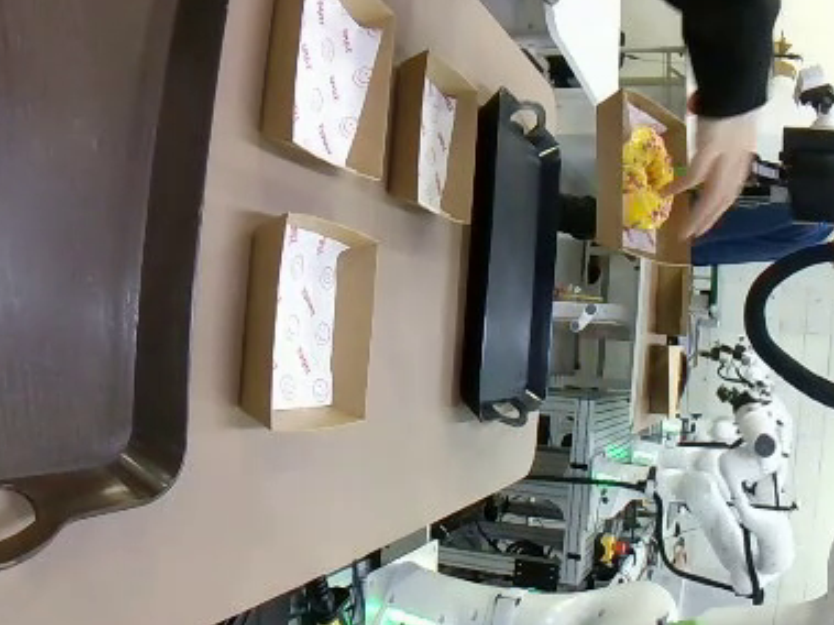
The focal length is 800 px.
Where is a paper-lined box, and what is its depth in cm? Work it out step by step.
Position in the image: (311, 291)
Opposite edges: (299, 429), (317, 219)
Span in the image = sqrt((317 - 299)^2 + (429 - 219)^2) = 211 px
Physical span: about 15.7 cm
Depth = focal length * physical span / span in the image = 800 * 15.7 / 211 = 59.5 cm
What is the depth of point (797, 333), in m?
4.821
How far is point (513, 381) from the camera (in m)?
1.048
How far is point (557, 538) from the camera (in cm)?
277.3
